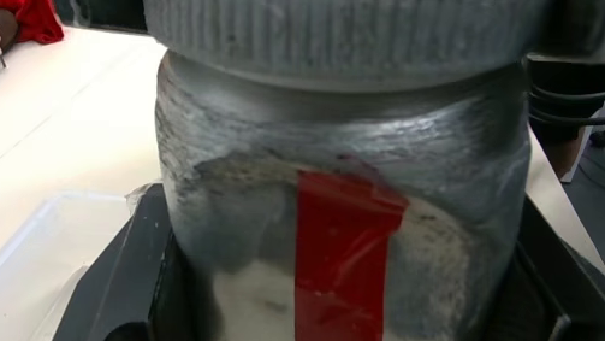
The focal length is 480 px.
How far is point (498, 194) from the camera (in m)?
0.058
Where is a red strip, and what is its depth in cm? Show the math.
Position in the image: (350, 218)
Edge pixels: (294, 300), (382, 302)
Size in the image = sqrt((382 - 294)^2 + (302 - 300)^2) = 88 px
Physical size: about 1.1 cm
Depth = focal length * physical size / size in the image = 480 * 1.1 / 88 = 6.0 cm
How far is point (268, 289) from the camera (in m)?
0.062
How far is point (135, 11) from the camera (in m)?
0.061
